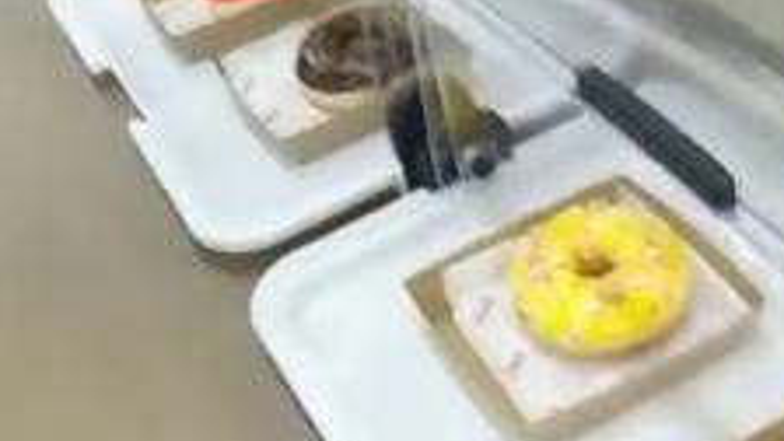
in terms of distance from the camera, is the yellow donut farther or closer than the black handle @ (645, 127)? Farther
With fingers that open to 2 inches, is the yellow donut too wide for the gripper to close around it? Yes
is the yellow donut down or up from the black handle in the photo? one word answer Down
